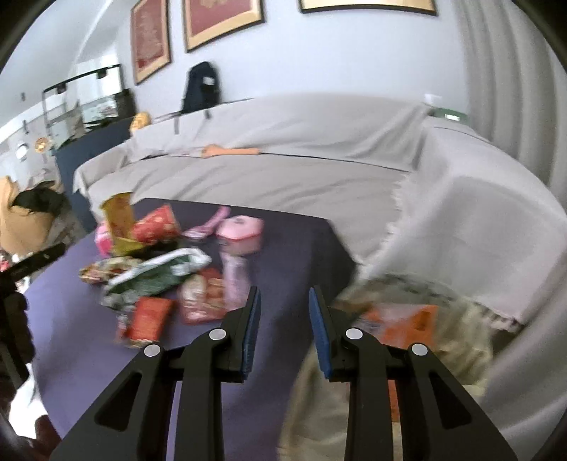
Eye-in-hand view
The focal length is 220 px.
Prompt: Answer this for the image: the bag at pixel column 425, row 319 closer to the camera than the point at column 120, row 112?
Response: Yes.

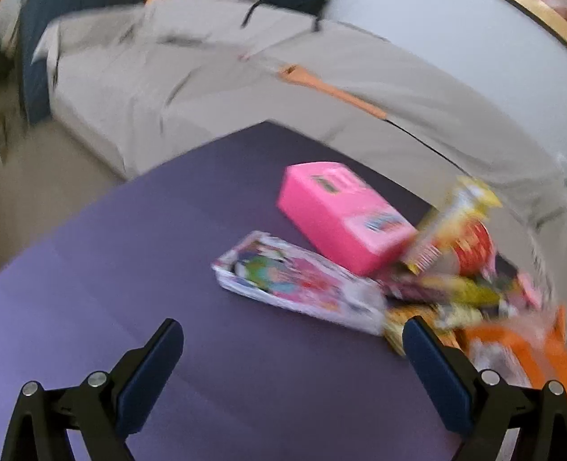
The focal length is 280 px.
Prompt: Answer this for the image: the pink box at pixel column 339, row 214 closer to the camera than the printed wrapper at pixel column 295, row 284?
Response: No.

